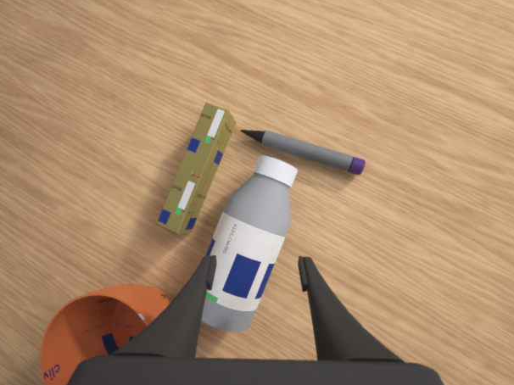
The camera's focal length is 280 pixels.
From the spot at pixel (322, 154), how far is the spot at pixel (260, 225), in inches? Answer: 3.0
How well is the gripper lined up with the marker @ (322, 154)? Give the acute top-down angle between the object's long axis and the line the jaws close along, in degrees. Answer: 19
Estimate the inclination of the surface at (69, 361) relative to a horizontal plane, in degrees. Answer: 86
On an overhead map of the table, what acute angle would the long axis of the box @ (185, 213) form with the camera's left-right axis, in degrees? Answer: 67
